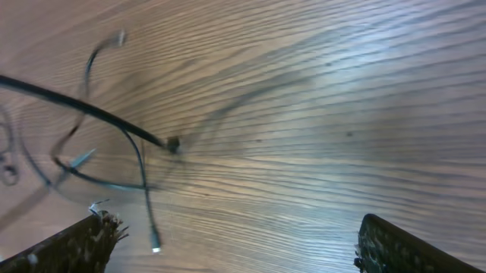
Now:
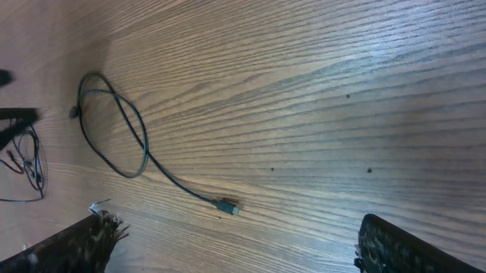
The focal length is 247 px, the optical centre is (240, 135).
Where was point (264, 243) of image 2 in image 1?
[251, 216]
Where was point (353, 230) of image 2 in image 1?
[336, 193]
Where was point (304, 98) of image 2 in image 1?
[288, 68]
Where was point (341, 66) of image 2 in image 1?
[322, 36]
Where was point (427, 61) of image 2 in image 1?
[398, 28]
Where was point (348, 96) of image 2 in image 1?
[328, 65]
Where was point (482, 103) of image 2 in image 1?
[445, 64]
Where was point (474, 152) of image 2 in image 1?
[440, 109]
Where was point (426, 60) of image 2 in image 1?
[397, 27]
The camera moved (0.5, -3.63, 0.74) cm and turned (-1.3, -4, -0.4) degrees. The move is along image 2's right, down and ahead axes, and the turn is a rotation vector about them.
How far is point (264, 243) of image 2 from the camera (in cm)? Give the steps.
Same point in image 1: (251, 216)
Lens distortion: small
Corrected for the turn = (251, 216) rotated by (1.3, 4, 0.4) degrees = (268, 210)
Shift in y = 210 - 243 = -33 px
Pixels from centre = 210 - 135 = 75 px
Depth = (focal length * move down - pixels from centre * move ahead) / shift = (247 * (-3.63) - 75 * 0.74) / (-33) = (-896.61 - 55.5) / (-33) = -952.11 / (-33) = 28.9 cm
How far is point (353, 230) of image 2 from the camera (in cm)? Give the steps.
Same point in image 1: (336, 193)
Lens distortion: small
Corrected for the turn = (336, 193) rotated by (1.3, 4, 0.4) degrees = (355, 190)
Shift in y = 190 - 230 = -40 px
Pixels from centre = 190 - 135 = 55 px
Depth = (focal length * move down - pixels from centre * move ahead) / shift = (247 * (-3.63) - 55 * 0.74) / (-40) = (-896.61 - 40.7) / (-40) = -937.31 / (-40) = 23.4 cm
